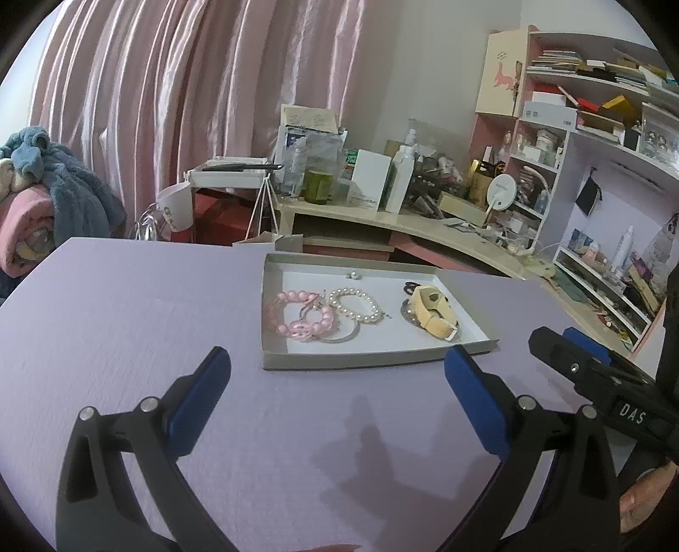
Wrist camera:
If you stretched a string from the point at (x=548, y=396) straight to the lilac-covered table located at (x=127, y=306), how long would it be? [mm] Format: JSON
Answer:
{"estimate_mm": 572}
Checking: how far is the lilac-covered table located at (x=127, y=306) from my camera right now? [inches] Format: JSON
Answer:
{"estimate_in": 9.7}
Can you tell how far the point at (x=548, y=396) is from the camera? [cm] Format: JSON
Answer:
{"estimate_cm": 24.6}
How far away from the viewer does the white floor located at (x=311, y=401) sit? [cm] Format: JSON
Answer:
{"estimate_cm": 21.3}
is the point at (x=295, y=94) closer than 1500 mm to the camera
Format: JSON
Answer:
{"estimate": true}
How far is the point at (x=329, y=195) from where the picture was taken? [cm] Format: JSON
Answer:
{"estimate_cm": 80.4}
